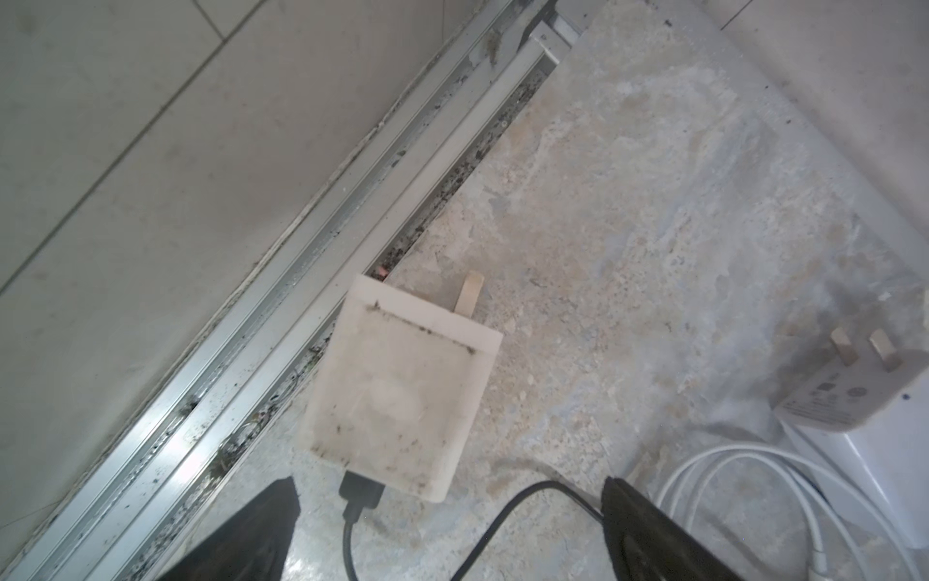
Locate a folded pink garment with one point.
I can't spot any folded pink garment.

Find a metal rail and give the pixel.
column 251, row 327

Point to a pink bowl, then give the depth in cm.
I don't see the pink bowl anywhere in the frame.

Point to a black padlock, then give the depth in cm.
There isn't a black padlock in this view.

